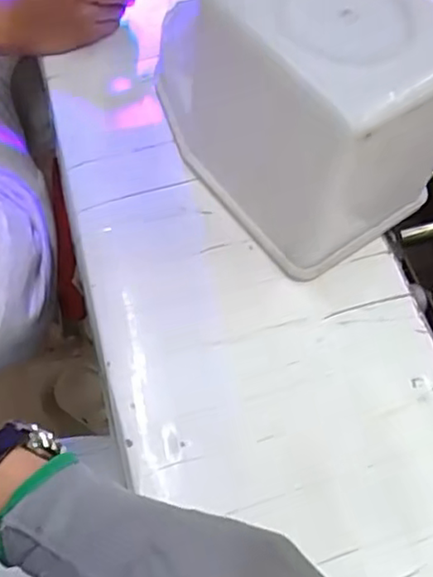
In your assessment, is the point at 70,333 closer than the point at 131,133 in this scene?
No

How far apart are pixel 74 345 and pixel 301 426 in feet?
2.969

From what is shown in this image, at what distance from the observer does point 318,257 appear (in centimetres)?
47.7

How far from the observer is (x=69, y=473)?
24.7 centimetres

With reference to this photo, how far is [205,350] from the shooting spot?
45.9 centimetres

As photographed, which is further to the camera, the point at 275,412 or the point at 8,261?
the point at 8,261

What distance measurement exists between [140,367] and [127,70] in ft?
0.930

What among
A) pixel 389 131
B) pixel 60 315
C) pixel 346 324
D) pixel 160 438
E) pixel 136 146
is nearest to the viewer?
pixel 389 131

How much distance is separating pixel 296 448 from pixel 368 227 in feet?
0.577

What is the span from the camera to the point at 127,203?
516 millimetres

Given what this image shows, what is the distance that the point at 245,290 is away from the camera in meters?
0.486

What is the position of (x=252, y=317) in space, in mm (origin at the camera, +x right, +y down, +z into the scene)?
(26, 21, 473)

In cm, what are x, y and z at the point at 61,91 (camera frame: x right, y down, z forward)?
(-13.5, -17.2, 56.5)

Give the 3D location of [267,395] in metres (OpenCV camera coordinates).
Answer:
(0.035, 0.072, 0.446)

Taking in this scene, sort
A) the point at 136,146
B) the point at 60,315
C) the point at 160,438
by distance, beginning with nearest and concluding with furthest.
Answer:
1. the point at 160,438
2. the point at 136,146
3. the point at 60,315

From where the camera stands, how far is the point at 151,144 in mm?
547

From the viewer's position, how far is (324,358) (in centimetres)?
46.2

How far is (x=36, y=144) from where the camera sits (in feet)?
3.298

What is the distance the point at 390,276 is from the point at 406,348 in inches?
2.32

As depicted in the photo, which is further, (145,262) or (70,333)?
(70,333)

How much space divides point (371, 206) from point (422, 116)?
92 millimetres

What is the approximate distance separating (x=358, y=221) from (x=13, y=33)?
33.5cm

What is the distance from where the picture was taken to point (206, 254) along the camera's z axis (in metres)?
0.499
